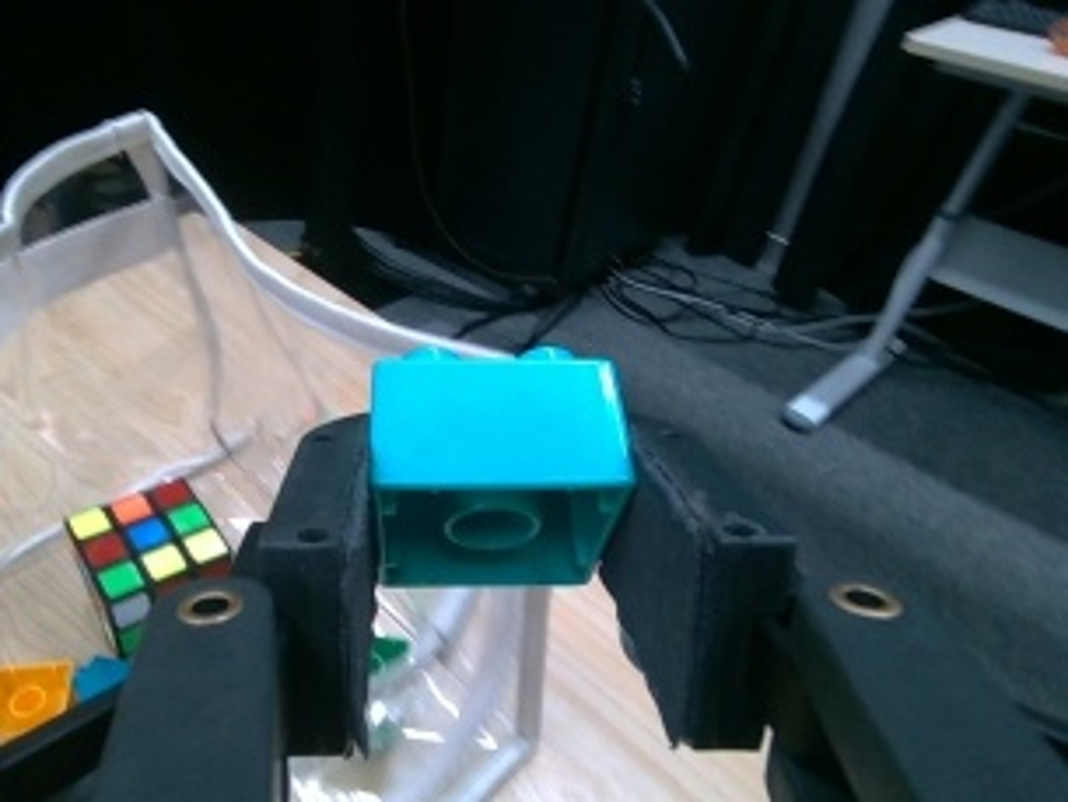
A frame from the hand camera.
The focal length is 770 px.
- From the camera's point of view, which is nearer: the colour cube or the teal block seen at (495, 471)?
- The teal block.
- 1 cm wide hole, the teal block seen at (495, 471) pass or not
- No.
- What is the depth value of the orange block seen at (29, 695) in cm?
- Around 30.8 cm.
